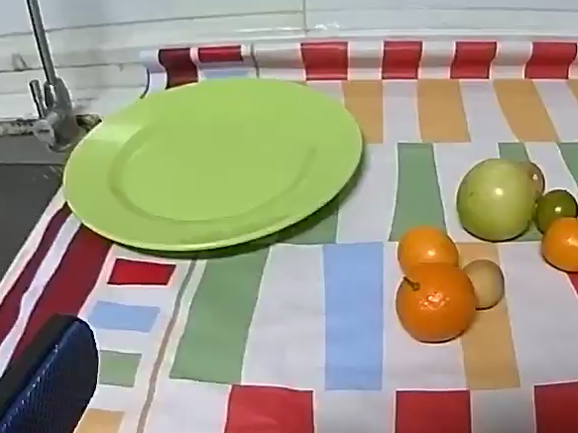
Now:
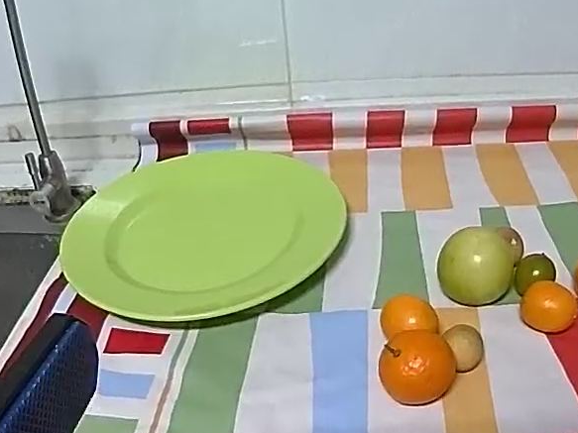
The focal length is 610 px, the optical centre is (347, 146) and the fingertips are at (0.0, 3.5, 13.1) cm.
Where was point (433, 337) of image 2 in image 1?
[453, 271]
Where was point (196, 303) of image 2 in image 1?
[205, 233]
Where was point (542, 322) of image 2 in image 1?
[564, 261]
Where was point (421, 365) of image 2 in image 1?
[441, 300]
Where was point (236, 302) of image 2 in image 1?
[246, 232]
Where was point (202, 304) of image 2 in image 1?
[211, 234]
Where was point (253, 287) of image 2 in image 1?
[263, 217]
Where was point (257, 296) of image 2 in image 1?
[268, 226]
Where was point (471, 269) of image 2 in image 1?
[492, 201]
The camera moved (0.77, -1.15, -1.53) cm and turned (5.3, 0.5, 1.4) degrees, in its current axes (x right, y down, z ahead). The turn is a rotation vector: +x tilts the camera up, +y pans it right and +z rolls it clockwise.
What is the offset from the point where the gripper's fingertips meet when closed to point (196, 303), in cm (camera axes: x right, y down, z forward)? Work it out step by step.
Same point in image 1: (205, 233)
Lens distortion: small
Corrected for the turn = (205, 233) rotated by (-5.3, -0.5, -1.4) degrees = (200, 295)
Shift in y = 295 − 303 = -8 px, too small to triangulate
Depth by eye ≈ 37.1 cm
Right of the camera ≈ -9.6 cm
Down from the camera ≈ 10.0 cm
From the fingertips = (right, down, depth) − fingertips = (-9.6, 10.0, 37.1) − (0.0, 3.5, 13.1) = (-9.6, 6.5, 24.0) cm
Between the fingers? no
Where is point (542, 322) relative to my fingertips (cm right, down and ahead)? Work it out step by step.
Same point in image 1: (564, 261)
Lens distortion: large, but it has little effect on this depth
Corrected for the turn = (564, 261) rotated by (-5.3, -0.5, -1.4) degrees = (566, 315)
Shift in x = 566 − 542 = 24 px
Pixels from centre = 566 − 347 = 219 px
Depth = (focal length × move right − pixels from centre × move ahead) / shift = (610 × 0.77 − 219 × (-1.53)) / 24 = (469.7 − (-335.07)) / 24 = 804.77 / 24 = 33.5 cm
Right of the camera ≈ 11.5 cm
Down from the camera ≈ 10.3 cm
From the fingertips = (right, down, depth) − fingertips = (11.5, 10.3, 33.5) − (0.0, 3.5, 13.1) = (11.5, 6.8, 20.4) cm
Between the fingers? no
